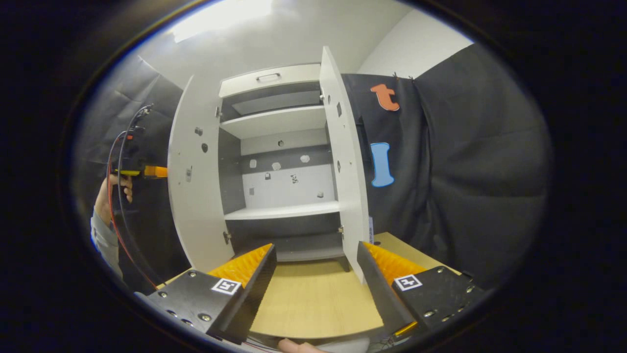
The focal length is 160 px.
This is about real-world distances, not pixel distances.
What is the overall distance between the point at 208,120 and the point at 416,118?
126.2 centimetres

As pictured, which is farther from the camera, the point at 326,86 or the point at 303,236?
the point at 303,236

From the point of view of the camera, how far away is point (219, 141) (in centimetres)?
61.4

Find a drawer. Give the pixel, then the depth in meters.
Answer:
[269, 78], 0.563 meters

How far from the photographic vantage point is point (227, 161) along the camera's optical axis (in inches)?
27.25

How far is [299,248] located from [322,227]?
0.24 meters

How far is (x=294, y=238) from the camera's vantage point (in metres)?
0.86

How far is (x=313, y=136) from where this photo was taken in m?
0.87

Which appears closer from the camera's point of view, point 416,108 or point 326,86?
point 326,86

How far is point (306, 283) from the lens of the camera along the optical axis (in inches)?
20.37

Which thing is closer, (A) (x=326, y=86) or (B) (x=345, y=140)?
(B) (x=345, y=140)

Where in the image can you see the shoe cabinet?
(274,100)

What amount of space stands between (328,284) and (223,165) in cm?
75.3

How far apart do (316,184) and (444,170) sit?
0.86m

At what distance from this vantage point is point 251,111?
804 mm

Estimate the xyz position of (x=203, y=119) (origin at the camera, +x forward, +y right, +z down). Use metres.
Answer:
(0.464, -0.441, -0.275)

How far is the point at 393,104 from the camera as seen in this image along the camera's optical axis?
90.7cm

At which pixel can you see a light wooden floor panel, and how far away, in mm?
[314, 299], 404 mm

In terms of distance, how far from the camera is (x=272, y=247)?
13.6 cm

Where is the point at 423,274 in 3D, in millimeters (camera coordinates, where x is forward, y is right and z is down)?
(63, 68, 67)
